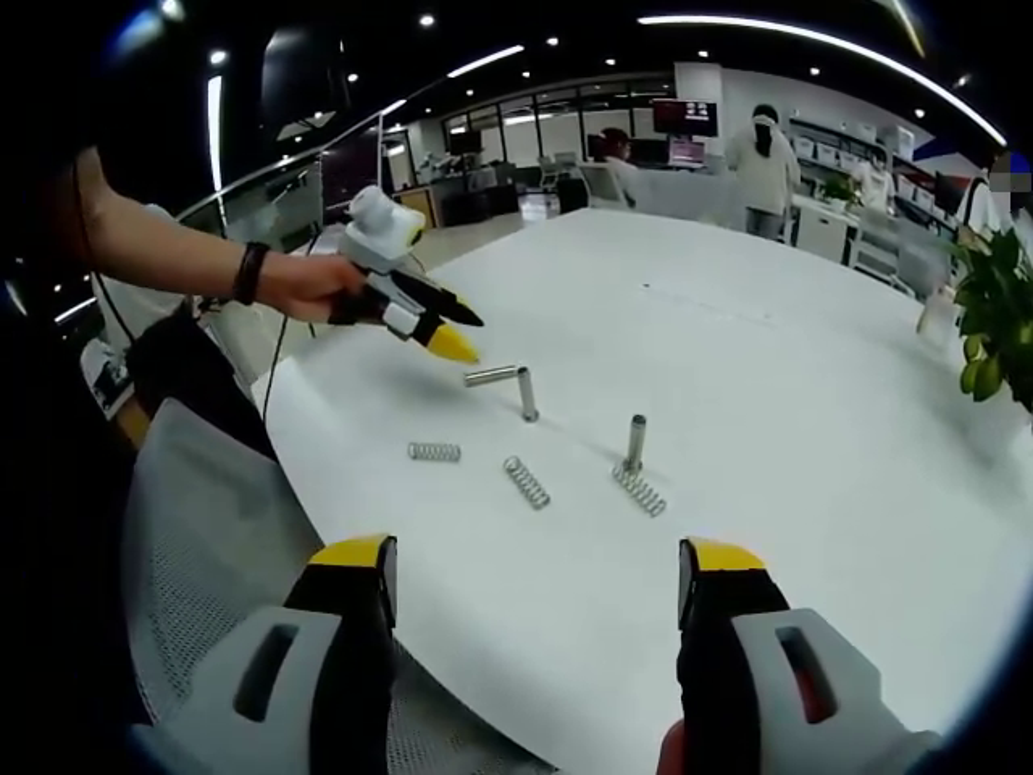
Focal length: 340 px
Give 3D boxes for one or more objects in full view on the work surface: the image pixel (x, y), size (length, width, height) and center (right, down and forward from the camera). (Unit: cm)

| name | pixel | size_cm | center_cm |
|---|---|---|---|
| metal cylinder | [633, 460] | [1.4, 1.1, 5.6] | [9.1, 4.8, 25.5] |

